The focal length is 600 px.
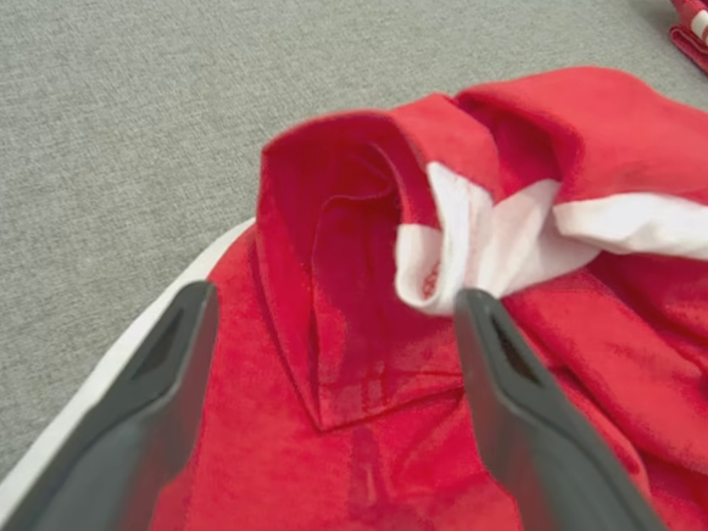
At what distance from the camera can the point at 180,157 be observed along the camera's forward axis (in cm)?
18.7

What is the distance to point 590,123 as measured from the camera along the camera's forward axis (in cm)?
13.2

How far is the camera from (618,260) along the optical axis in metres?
0.152

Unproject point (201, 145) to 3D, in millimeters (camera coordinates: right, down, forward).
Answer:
(-50, -39, 191)

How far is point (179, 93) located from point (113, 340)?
0.095 m

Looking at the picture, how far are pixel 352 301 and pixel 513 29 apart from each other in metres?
0.193

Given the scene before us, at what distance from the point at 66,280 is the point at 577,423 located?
0.131 metres

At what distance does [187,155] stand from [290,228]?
0.199ft

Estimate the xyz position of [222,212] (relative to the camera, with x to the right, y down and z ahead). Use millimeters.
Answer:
(-40, -16, 179)

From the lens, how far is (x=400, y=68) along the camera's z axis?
0.243 meters

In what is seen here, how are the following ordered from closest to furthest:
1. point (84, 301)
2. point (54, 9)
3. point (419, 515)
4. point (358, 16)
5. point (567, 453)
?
1. point (567, 453)
2. point (419, 515)
3. point (84, 301)
4. point (54, 9)
5. point (358, 16)

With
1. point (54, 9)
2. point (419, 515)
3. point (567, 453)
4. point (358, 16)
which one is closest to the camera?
point (567, 453)

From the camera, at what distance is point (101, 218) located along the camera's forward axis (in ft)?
0.545

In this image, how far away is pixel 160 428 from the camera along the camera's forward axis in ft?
0.245

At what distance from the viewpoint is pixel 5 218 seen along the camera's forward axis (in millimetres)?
158

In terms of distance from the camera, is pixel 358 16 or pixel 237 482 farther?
pixel 358 16

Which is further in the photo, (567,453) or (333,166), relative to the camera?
(333,166)

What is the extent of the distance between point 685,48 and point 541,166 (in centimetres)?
24.2

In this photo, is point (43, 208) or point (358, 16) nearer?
point (43, 208)

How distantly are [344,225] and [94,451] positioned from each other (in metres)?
0.090

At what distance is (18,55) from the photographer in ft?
0.634

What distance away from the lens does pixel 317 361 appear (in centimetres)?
15.2

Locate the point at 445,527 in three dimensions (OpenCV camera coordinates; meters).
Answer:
(0.019, 0.056, 0.126)
